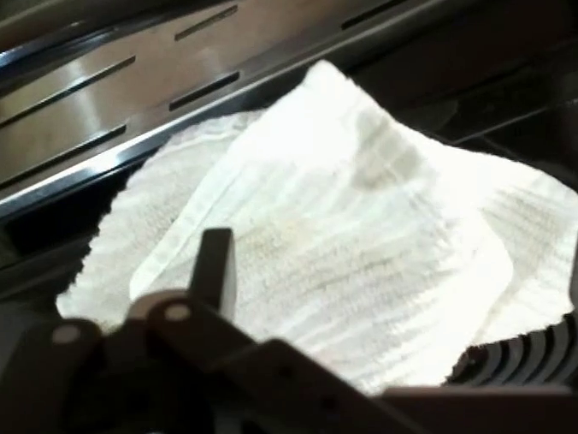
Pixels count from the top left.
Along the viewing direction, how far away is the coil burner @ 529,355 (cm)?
The coil burner @ 529,355 sits about 34.5 cm away.

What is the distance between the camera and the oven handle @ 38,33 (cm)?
Estimated at 27.4 cm.

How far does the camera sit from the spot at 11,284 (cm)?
The depth is 30.5 cm.

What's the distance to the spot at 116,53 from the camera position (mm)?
About 333 mm.

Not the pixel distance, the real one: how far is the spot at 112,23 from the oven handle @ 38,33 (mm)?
The distance is about 35 mm.

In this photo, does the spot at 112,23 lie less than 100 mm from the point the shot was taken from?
no

